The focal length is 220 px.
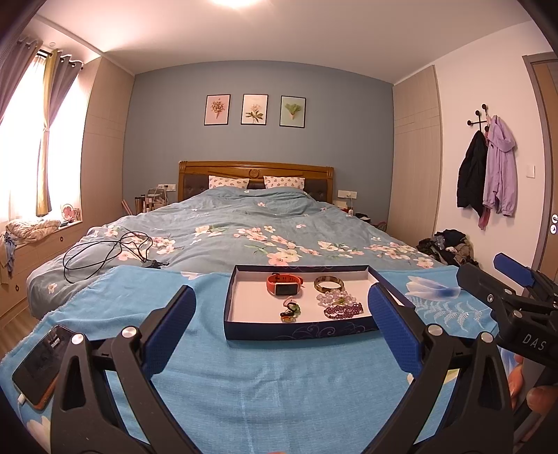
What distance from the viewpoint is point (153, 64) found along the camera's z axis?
1.789 metres

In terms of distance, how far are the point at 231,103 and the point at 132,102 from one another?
4.756ft

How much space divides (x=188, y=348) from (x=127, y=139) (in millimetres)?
3011

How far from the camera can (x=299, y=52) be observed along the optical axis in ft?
6.095

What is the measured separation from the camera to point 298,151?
2.378 metres

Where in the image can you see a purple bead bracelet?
(344, 310)

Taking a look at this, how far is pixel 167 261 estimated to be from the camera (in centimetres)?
67.6

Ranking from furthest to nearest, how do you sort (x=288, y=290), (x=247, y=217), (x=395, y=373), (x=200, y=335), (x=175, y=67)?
(x=175, y=67)
(x=247, y=217)
(x=288, y=290)
(x=200, y=335)
(x=395, y=373)

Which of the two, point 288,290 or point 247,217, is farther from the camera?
point 247,217

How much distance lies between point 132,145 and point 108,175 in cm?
50.9

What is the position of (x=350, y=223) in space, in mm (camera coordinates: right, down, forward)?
(469, -10, 1418)

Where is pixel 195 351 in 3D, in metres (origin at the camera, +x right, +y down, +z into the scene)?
(-0.108, 0.157, 0.218)

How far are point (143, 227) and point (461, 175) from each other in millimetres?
2287

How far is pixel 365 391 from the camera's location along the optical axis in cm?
16.9

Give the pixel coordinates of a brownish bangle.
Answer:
(329, 284)

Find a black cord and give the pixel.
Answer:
(108, 251)

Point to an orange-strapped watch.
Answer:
(284, 283)

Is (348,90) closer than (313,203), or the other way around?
(313,203)

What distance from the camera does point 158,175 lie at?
229.5 centimetres

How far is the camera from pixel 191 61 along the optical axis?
195.0 centimetres

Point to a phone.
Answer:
(40, 367)

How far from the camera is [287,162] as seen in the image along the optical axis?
94.34 inches

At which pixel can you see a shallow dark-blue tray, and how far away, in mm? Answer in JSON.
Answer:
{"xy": [296, 332], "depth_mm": 259}
